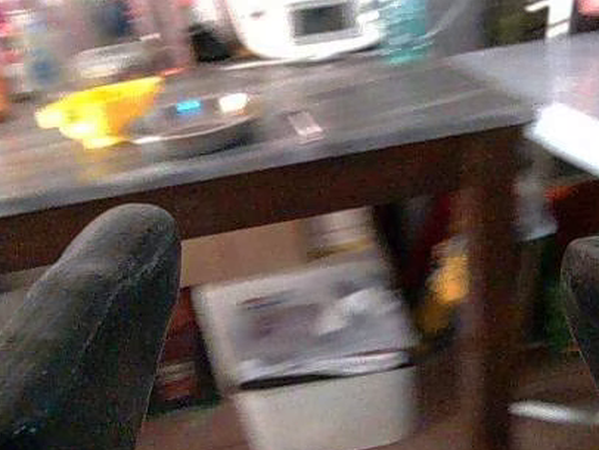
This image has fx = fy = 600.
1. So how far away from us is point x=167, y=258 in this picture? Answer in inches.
3.8 inches.
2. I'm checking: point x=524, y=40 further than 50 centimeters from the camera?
Yep.
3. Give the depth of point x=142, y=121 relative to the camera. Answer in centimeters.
68.3 centimeters.
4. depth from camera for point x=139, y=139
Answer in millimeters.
623 millimeters.
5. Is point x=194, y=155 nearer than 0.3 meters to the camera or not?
Nope.
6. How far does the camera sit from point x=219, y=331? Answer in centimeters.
116.2 centimeters.
